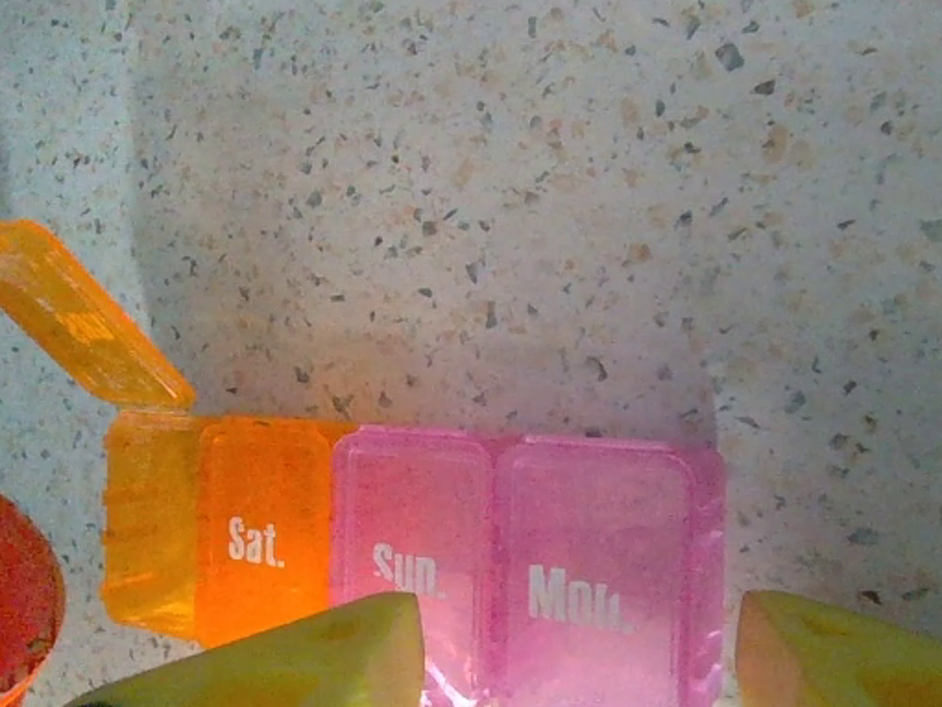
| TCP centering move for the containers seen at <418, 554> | left by 23 millimeters, up by 2 millimeters |
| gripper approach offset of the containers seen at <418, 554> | 12 millimeters |
